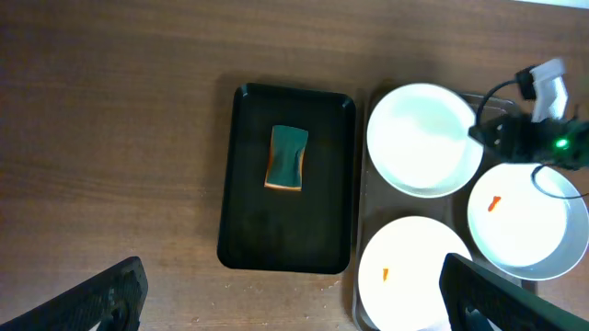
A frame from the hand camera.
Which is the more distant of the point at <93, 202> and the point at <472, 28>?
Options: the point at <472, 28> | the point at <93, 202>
the point at <472, 28>
